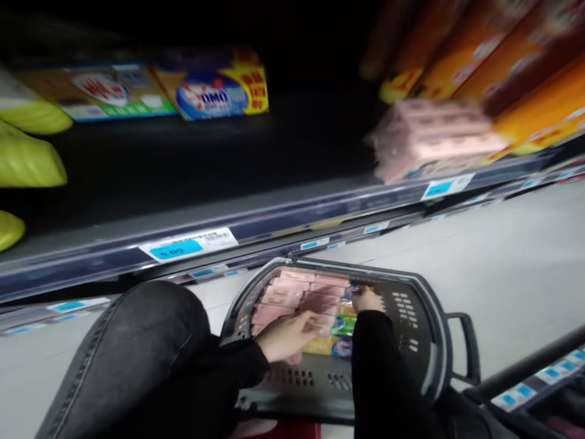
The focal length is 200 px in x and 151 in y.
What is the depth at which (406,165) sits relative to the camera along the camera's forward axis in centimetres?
19.1

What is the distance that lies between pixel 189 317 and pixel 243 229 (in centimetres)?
24.6

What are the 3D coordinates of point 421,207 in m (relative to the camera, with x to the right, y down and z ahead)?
(0.398, -0.048, 0.569)

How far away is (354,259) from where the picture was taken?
3.230 feet

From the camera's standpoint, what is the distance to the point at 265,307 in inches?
22.70

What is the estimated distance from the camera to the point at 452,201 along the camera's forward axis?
1.595 ft

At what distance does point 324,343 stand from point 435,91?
80.7 centimetres

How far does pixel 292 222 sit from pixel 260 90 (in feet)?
0.708

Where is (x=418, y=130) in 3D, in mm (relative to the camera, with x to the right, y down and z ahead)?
(123, -114, 179)

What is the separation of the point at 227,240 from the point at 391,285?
57.0 centimetres

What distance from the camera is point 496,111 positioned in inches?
7.79

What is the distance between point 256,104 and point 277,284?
22.56 inches

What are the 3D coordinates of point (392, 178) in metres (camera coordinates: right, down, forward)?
(0.116, -0.063, 0.216)

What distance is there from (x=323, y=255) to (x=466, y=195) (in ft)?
2.105

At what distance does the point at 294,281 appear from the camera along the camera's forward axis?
23.88 inches

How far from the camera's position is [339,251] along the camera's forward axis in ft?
3.120

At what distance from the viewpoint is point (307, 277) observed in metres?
0.616

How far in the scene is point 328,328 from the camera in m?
0.554
